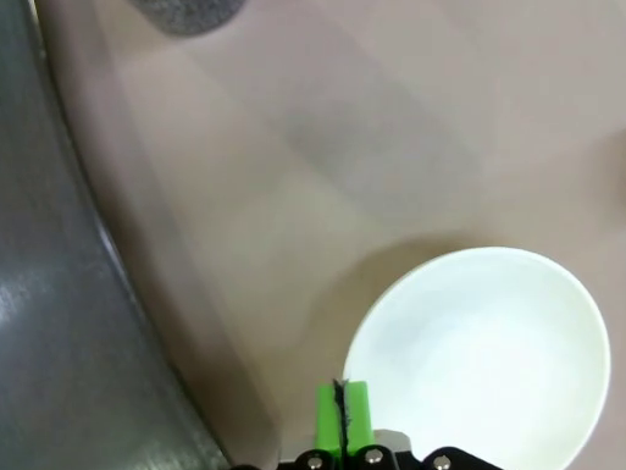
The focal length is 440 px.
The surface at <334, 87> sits 17.9 cm from the camera.
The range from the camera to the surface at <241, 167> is 18.1 cm.
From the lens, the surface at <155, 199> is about 17.9 cm away.
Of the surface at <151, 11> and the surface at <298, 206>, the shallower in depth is the surface at <151, 11>.
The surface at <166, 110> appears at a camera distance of 17.4 cm.
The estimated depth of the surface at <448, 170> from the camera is 18.9 cm.
